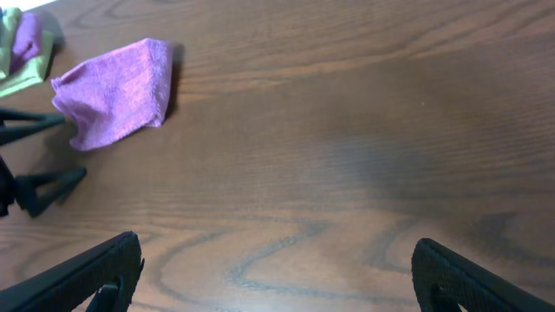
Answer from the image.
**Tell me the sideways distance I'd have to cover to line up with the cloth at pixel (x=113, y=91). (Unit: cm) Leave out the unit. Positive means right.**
-22.9

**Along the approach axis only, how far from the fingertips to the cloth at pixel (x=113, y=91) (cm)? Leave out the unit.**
31.9

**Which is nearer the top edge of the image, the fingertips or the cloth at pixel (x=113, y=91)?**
the cloth at pixel (x=113, y=91)

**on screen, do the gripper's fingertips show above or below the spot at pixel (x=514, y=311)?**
above

